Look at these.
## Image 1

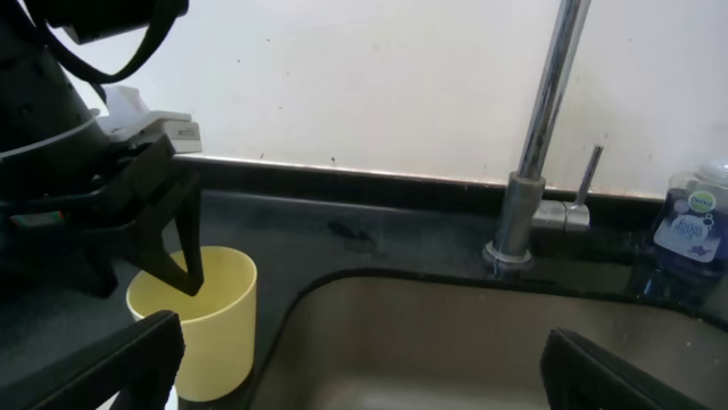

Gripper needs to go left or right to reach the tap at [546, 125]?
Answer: right
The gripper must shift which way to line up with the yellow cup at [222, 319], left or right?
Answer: left
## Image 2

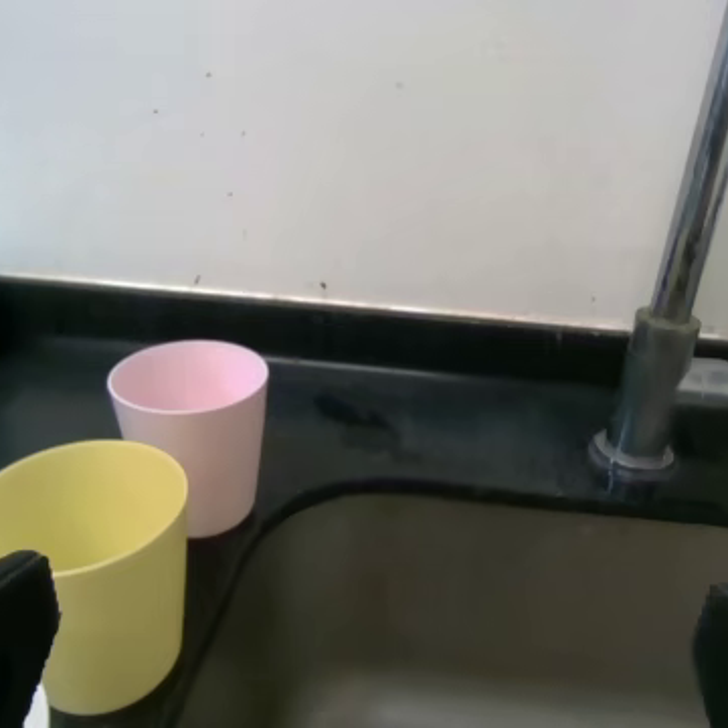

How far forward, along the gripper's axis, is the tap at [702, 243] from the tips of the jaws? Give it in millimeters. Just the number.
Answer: 283
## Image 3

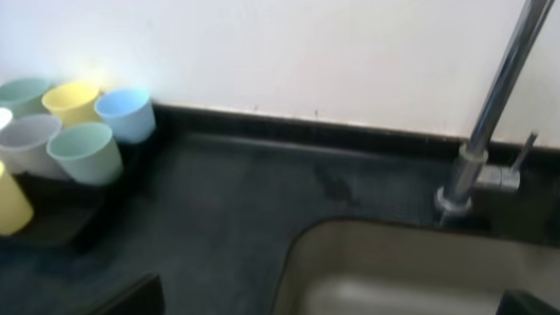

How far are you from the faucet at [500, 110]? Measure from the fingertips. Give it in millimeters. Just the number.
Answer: 369
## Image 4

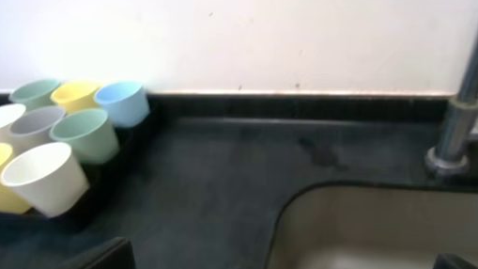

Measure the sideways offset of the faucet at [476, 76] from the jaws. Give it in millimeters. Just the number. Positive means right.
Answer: 212
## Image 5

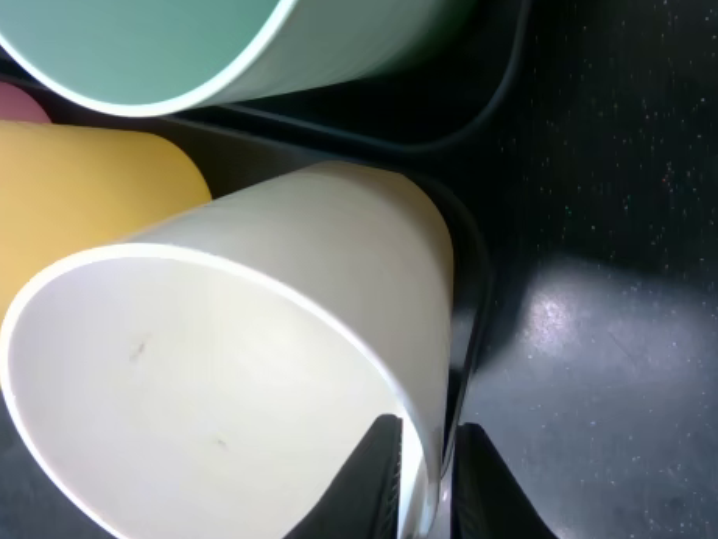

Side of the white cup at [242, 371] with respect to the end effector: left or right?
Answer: left
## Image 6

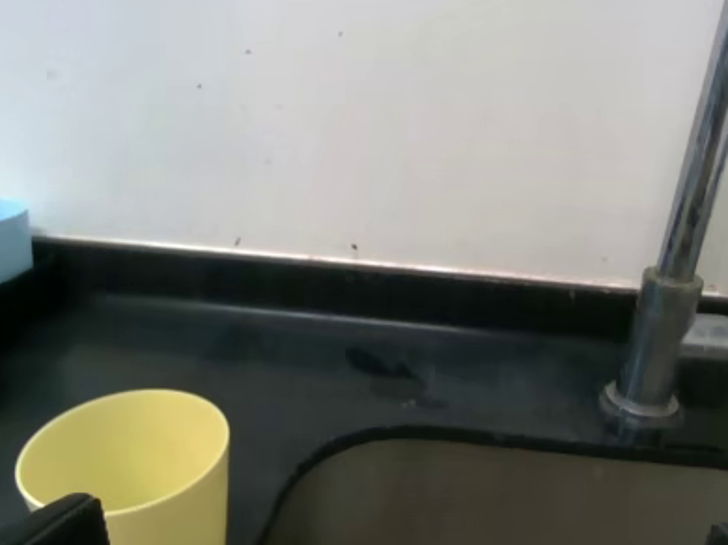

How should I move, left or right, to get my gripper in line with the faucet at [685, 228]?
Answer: right
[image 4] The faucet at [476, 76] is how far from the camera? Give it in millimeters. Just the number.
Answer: 342
